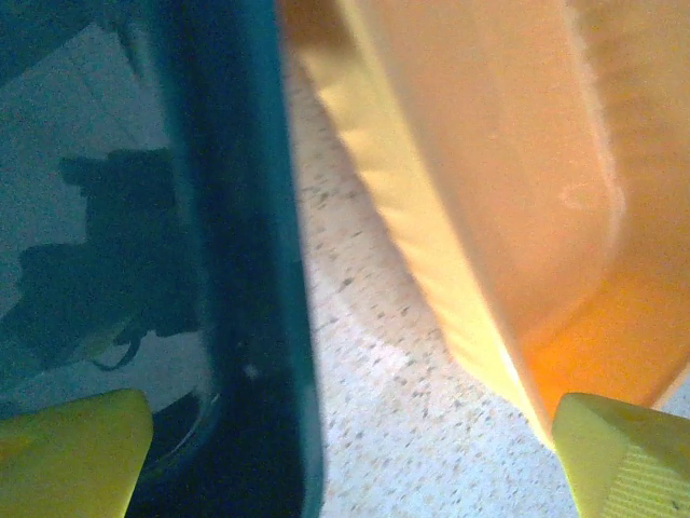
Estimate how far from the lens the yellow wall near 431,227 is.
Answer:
About 123 millimetres
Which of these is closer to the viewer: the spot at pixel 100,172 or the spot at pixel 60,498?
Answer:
The spot at pixel 60,498
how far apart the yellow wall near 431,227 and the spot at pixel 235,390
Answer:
About 90 millimetres
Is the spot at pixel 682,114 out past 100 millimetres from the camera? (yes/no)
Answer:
Yes
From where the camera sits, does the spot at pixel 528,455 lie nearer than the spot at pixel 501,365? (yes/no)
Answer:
No
